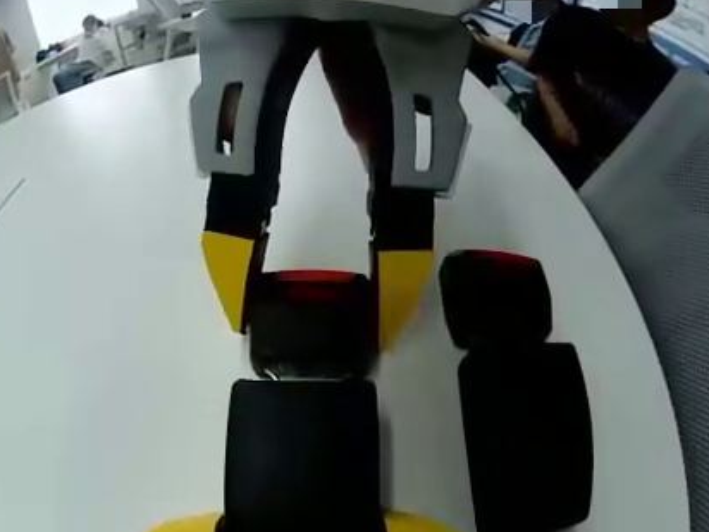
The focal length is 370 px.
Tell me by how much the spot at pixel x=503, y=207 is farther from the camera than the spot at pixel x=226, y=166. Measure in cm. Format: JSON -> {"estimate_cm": 11.8}
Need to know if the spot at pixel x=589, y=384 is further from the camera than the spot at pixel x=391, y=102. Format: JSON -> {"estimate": true}
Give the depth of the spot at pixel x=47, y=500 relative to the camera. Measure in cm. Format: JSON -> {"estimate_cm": 9.2}
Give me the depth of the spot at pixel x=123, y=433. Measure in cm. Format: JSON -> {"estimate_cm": 12.2}
